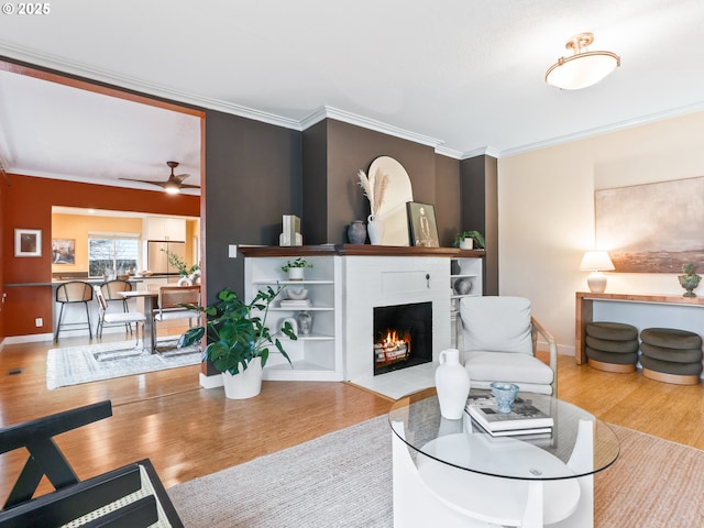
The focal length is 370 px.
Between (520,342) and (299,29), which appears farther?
(520,342)

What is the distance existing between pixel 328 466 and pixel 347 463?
0.36 ft

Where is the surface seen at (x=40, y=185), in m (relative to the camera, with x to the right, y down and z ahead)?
(-4.79, -1.21, 5.72)

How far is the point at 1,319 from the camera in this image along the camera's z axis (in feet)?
16.8

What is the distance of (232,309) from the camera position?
10.8ft

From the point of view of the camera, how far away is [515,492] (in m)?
1.42

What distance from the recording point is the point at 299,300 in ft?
12.4

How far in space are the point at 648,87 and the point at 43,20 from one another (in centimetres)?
466

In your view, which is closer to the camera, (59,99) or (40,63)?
(40,63)

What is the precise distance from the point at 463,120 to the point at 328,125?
1518 mm

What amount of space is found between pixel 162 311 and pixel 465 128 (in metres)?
4.34

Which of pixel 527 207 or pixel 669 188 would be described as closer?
pixel 669 188

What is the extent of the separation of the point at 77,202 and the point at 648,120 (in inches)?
311

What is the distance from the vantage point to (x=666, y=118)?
3.87 m

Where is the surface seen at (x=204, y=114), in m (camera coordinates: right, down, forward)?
(-1.39, -1.40, 3.50)

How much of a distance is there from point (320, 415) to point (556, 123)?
395cm

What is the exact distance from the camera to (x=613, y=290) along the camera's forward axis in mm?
4230

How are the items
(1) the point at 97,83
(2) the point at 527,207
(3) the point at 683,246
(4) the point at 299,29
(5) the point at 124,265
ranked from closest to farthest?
(4) the point at 299,29 < (1) the point at 97,83 < (3) the point at 683,246 < (2) the point at 527,207 < (5) the point at 124,265

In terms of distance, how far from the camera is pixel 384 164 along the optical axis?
426cm

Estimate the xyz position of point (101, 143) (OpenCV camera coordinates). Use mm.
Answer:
(-3109, -1496, 4629)

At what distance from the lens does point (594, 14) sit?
7.60 feet

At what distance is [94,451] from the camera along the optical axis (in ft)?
7.54

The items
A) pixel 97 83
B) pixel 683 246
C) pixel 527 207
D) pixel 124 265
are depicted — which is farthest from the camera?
pixel 124 265
